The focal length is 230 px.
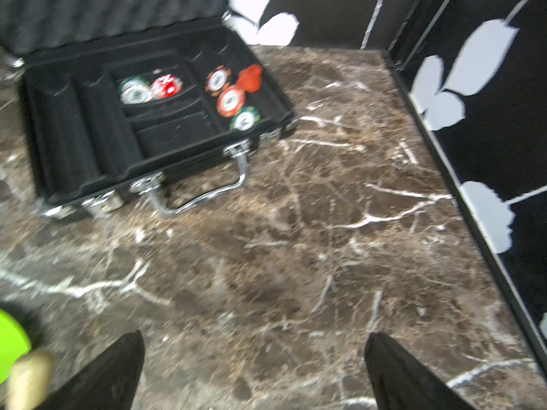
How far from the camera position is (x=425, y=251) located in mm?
287

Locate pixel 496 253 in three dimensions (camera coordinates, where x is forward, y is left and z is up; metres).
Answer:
(0.359, -0.316, -0.065)

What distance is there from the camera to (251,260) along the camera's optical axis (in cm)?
24.4

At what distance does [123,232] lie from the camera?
0.231 m

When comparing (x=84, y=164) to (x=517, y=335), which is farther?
(x=517, y=335)

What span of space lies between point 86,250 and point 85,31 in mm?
267

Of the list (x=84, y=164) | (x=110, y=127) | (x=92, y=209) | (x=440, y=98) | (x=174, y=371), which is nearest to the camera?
(x=174, y=371)

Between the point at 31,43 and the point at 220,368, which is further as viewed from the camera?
the point at 31,43

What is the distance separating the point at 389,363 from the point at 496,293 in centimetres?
29.2

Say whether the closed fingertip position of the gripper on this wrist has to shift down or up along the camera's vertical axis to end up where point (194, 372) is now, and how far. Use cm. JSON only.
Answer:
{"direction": "down", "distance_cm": 8.4}

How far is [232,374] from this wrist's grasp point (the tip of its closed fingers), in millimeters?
138

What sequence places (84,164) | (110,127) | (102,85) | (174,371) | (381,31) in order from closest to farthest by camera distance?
1. (174,371)
2. (84,164)
3. (110,127)
4. (102,85)
5. (381,31)

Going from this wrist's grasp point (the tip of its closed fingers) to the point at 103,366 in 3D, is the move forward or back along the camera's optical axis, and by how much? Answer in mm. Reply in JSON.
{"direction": "back", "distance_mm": 27}

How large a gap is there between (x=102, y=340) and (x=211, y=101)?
0.275 meters

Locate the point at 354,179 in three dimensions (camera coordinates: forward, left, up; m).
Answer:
(0.317, -0.106, 0.031)

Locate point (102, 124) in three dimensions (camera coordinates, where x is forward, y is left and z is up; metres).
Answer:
(0.262, 0.208, 0.092)

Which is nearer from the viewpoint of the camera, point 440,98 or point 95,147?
point 95,147

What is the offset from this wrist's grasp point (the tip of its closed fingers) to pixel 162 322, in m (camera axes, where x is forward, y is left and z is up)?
(0.110, 0.095, -0.050)

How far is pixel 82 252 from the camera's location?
0.706ft

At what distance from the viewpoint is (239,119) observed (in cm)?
30.1

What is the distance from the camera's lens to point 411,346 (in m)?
0.237

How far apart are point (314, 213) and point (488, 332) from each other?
20.9cm

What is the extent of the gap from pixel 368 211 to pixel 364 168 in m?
0.062

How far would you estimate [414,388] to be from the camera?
69mm

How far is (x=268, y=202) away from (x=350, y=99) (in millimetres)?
230

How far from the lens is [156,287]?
0.706 ft

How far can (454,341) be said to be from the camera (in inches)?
9.73
